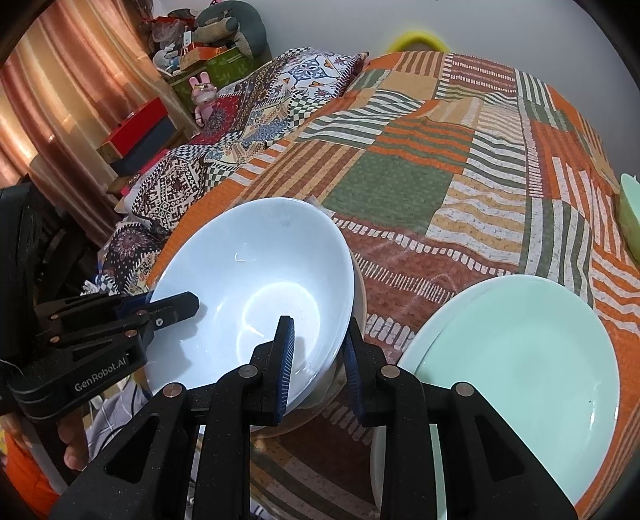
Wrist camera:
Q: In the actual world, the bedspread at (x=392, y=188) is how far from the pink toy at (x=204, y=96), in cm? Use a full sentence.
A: The real-world distance between the bedspread at (x=392, y=188) and the pink toy at (x=204, y=96) is approximately 81.4cm.
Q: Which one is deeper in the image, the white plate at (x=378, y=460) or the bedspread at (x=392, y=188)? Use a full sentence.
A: In this photo, of the bedspread at (x=392, y=188) and the white plate at (x=378, y=460), the more distant one is the bedspread.
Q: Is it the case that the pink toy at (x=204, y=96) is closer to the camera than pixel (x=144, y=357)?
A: No.
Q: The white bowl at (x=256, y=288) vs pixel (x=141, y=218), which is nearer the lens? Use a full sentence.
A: Of the white bowl at (x=256, y=288) and pixel (x=141, y=218), the lower depth value goes to the white bowl at (x=256, y=288).
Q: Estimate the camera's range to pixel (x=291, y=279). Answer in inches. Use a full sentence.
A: Pixel (x=291, y=279) lies at roughly 6.6in from the camera.
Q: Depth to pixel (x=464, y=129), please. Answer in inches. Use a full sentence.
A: The camera is separated from pixel (x=464, y=129) by 9.8in.
